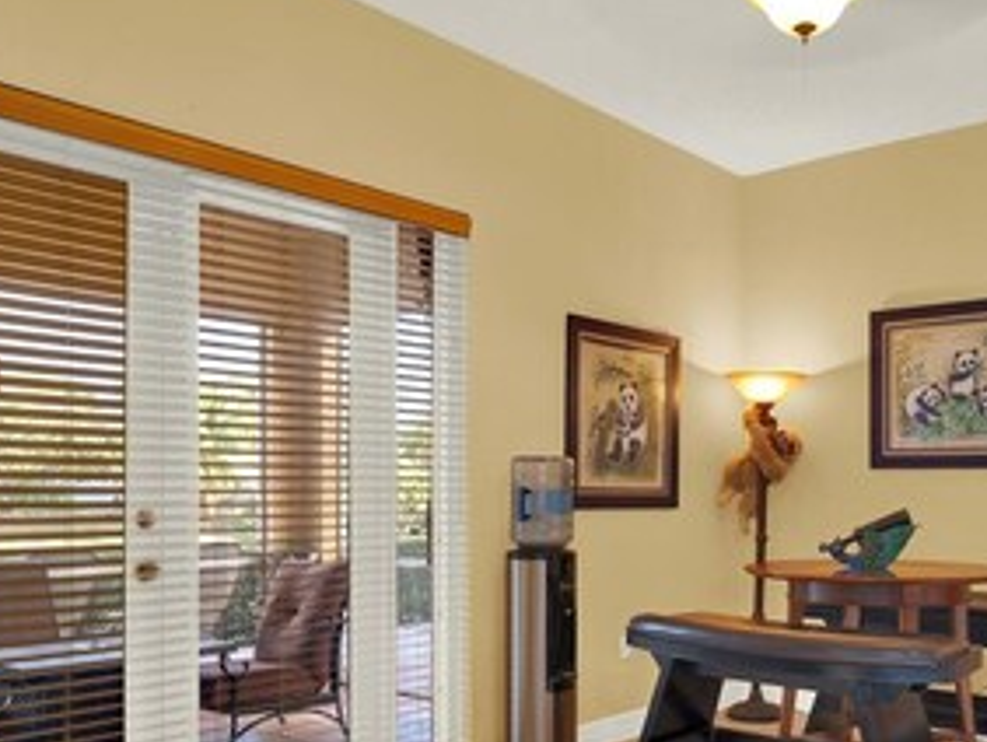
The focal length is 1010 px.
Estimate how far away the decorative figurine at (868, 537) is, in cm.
393.8
